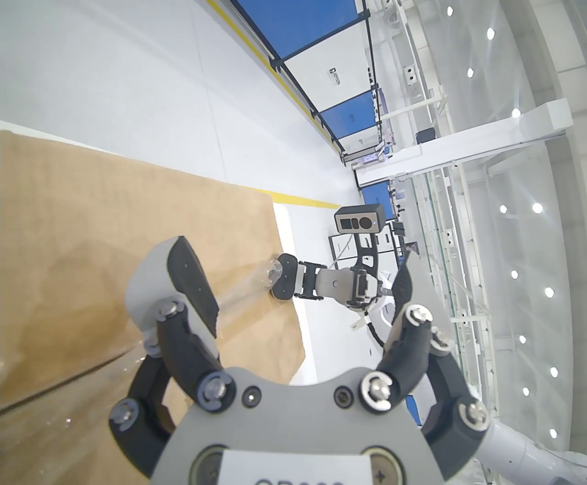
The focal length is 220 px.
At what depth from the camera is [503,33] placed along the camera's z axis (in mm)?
3402

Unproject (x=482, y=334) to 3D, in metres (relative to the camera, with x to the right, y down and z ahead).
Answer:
(5.000, 2.461, 5.629)

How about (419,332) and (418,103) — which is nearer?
(419,332)

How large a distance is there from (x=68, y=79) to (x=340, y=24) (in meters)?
2.426

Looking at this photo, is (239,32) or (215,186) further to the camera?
(239,32)

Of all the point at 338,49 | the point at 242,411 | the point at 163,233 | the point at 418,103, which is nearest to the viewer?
the point at 242,411

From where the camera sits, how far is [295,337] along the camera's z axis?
11.94 inches

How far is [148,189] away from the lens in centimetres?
15.1

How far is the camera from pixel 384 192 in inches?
233.66

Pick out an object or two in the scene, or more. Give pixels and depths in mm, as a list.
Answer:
- taped cardboard [91,229]: 117 mm

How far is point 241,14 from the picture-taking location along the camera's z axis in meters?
1.789

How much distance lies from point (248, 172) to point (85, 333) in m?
1.631

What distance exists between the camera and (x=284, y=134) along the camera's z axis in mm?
2362

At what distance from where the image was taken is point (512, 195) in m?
4.793

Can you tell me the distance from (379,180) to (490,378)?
19.488ft

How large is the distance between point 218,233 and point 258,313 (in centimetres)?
10.4

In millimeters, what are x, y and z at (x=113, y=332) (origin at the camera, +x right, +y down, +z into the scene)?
(-105, 51, 119)

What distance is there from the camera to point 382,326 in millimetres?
343
